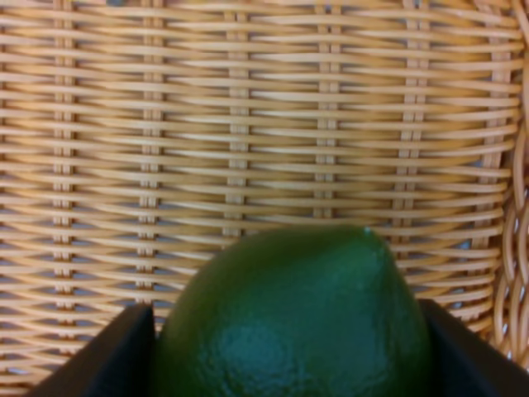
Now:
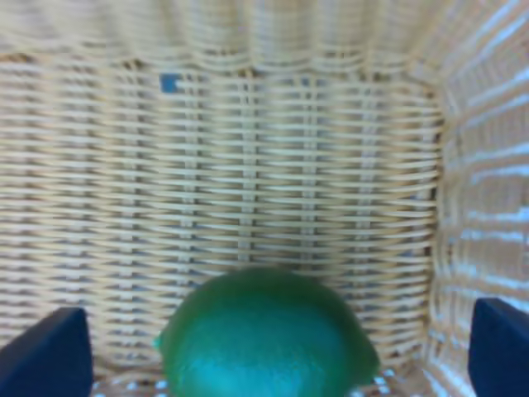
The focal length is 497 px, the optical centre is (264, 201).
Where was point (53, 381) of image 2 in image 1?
on the gripper
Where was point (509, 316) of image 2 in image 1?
on the gripper
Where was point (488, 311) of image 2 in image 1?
on the gripper
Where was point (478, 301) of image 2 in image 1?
on the gripper
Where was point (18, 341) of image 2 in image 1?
on the gripper
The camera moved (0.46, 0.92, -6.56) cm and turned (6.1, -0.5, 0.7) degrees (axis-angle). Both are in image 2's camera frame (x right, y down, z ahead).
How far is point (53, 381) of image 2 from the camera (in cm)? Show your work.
Match in image 1: it moves with the camera, so can't triangulate
Estimated depth ≈ 10.1 cm
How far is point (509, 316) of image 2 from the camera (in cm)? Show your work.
Match in image 1: it moves with the camera, so can't triangulate
Estimated depth ≈ 10.4 cm
